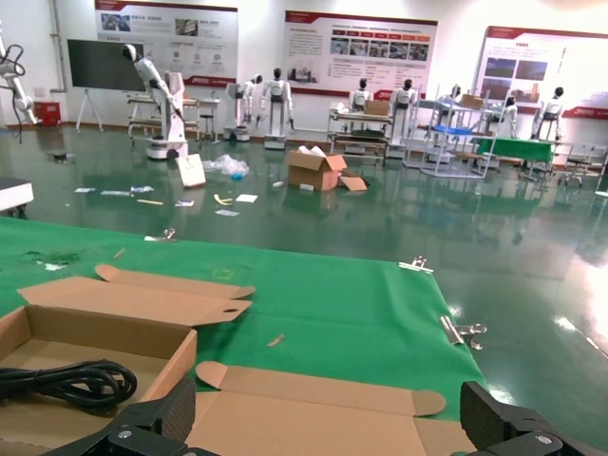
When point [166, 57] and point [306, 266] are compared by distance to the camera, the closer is point [306, 266].
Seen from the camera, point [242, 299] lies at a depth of 67 cm.
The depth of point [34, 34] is 604 cm.
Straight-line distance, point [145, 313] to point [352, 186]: 423 cm.
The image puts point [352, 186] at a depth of 462 cm.
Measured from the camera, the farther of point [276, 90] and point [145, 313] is point [276, 90].
